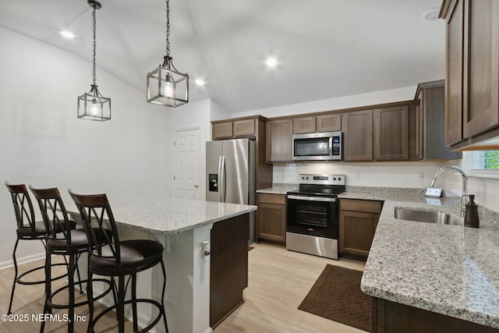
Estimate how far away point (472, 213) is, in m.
1.470
